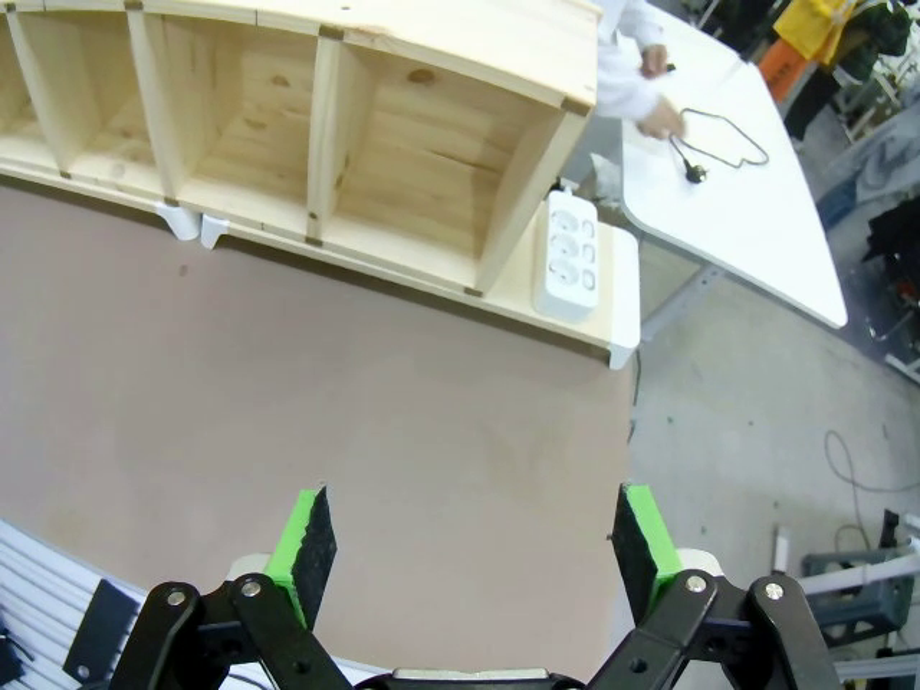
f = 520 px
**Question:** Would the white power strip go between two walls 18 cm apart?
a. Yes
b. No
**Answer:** a. Yes

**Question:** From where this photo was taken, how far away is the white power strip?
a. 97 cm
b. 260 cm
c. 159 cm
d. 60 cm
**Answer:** d. 60 cm

